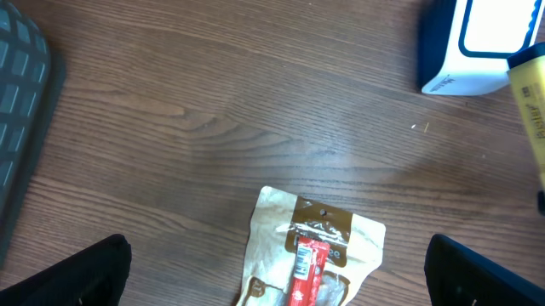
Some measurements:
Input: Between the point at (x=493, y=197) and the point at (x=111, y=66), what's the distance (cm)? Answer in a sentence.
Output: The straight-line distance between the point at (x=493, y=197) and the point at (x=111, y=66) is 49.3 cm.
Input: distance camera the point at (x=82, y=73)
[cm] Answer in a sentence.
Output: From the lens, the point at (x=82, y=73) is about 33.2 cm away.
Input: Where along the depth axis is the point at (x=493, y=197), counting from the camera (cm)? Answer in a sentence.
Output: In this image, the depth of the point at (x=493, y=197) is roughly 33.6 cm.
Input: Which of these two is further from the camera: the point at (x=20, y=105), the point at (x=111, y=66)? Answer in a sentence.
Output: Of the point at (x=20, y=105) and the point at (x=111, y=66), the one farther from the camera is the point at (x=111, y=66).
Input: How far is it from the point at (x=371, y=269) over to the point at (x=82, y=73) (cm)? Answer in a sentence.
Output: The point at (x=82, y=73) lies at a distance from the point at (x=371, y=269) of about 41.5 cm.
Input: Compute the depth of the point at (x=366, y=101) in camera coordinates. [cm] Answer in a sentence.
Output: The depth of the point at (x=366, y=101) is 33.7 cm.
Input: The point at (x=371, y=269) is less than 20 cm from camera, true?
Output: no
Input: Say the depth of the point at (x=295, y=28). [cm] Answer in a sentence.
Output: In camera coordinates, the point at (x=295, y=28) has a depth of 33.9 cm.
